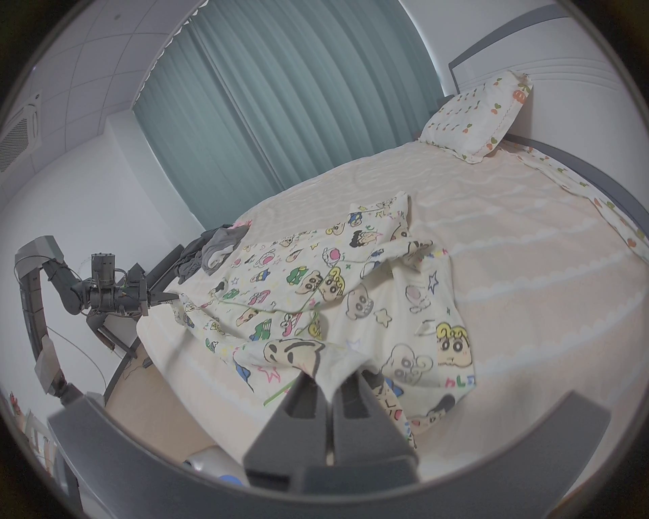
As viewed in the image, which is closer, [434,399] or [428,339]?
[434,399]

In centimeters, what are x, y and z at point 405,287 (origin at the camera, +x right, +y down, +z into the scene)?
(9.5, 3.2, 19.3)

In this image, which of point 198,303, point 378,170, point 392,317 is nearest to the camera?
point 392,317

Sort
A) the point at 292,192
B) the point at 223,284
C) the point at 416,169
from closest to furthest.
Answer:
the point at 223,284 < the point at 416,169 < the point at 292,192

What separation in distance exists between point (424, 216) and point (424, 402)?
0.292 meters

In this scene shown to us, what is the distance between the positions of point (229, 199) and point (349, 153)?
1526mm

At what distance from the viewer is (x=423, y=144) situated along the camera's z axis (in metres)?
0.795

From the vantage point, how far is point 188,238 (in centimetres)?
219.1

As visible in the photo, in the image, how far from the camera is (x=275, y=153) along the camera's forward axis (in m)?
1.509

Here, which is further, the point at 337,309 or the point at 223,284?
the point at 223,284

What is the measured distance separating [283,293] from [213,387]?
0.199 m

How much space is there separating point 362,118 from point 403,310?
62.37 inches

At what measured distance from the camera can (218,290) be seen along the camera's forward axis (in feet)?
1.324

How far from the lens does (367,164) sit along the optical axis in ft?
2.935

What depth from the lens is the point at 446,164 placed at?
450mm

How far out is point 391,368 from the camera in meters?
0.136

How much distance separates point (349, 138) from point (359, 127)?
0.132 meters

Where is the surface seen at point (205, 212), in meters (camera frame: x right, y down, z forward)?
(-1.693, -0.675, 2.165)

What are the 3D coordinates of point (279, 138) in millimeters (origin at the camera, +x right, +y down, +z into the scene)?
(-418, -1135, 1408)

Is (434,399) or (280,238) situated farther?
(280,238)

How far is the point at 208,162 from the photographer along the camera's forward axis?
165.4 centimetres

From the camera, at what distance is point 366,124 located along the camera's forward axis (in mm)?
1195

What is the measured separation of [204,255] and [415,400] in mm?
786
